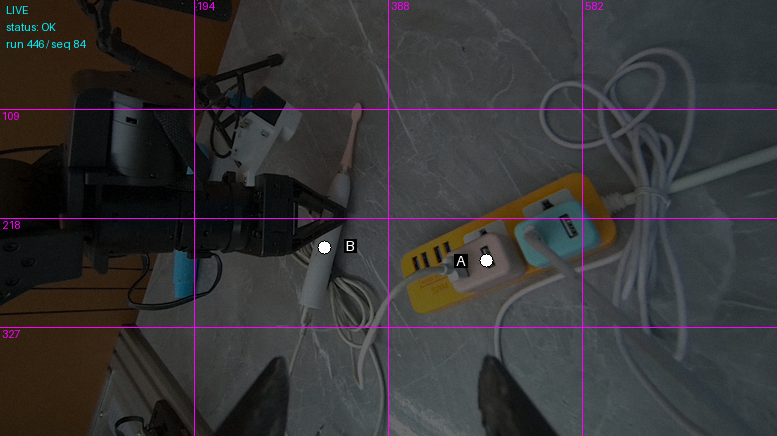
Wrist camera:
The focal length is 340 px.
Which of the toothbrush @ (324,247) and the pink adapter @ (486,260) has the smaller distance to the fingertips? the pink adapter
